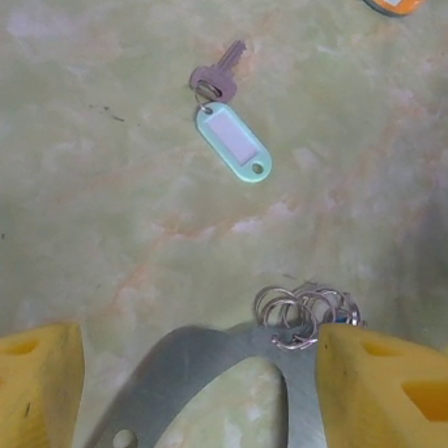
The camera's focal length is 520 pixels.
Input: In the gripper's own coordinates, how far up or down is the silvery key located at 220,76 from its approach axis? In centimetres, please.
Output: 2.8 down
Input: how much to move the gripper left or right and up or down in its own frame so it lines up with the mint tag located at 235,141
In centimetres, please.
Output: 1.7 right, 5.1 down
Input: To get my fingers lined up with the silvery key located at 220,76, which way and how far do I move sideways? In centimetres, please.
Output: 1.0 right
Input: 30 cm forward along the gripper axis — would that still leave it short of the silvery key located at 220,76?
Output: no
